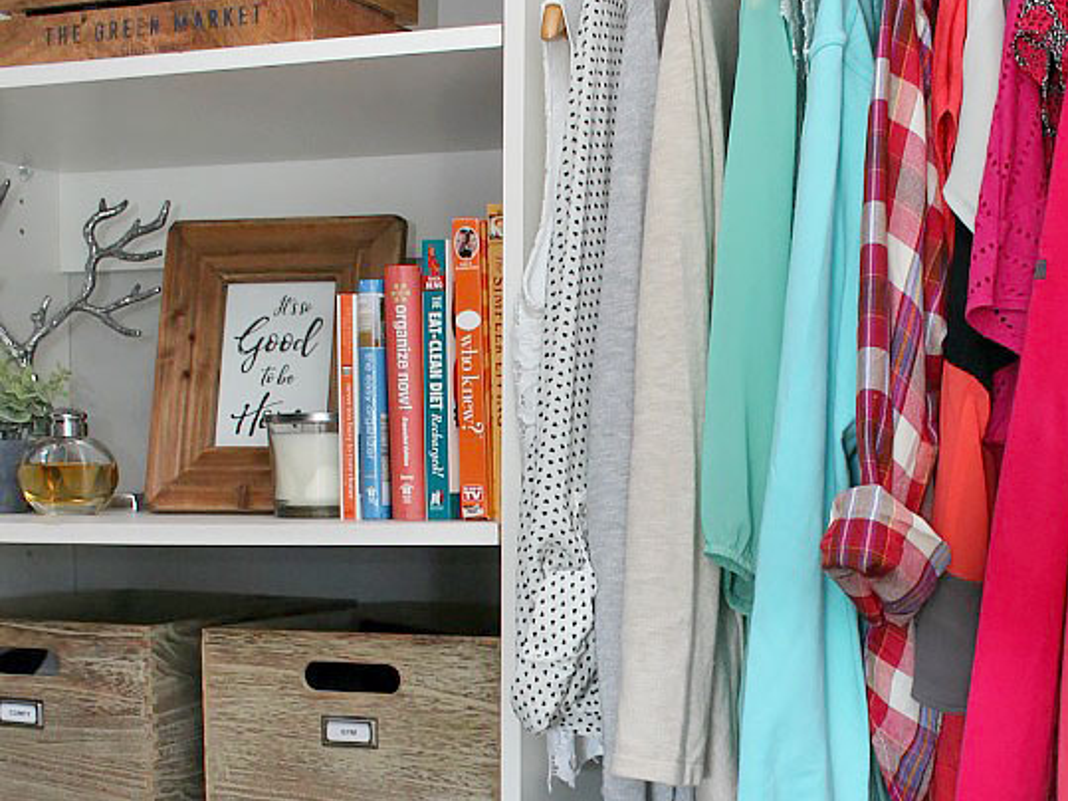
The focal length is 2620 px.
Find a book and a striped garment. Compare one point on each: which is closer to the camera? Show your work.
Book: at (494, 351), depth ≈ 204.3 cm
Striped garment: at (902, 371), depth ≈ 179.7 cm
Depths: 179.7 < 204.3
Answer: striped garment
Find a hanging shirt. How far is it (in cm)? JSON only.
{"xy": [795, 597], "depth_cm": 181.5}
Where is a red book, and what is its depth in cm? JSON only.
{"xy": [470, 365], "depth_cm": 205.6}
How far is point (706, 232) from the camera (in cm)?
188.2
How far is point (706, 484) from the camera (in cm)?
183.9
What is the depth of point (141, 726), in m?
2.17
